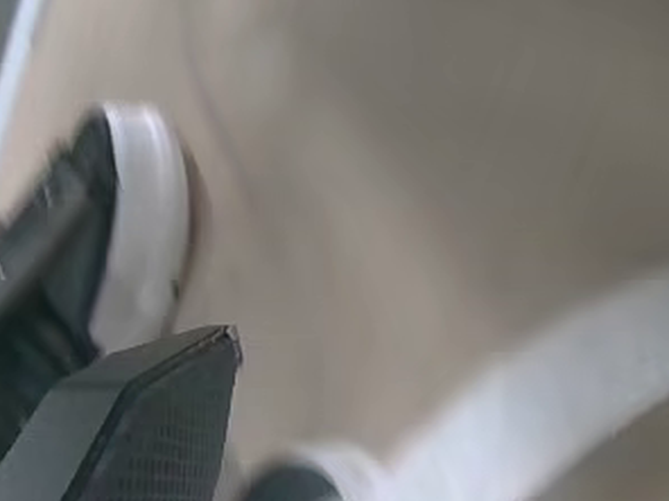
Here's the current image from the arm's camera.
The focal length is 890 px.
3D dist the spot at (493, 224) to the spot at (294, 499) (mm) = 67
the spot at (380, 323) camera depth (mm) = 194
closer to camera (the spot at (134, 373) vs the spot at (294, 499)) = spot at (134, 373)
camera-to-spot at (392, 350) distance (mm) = 188
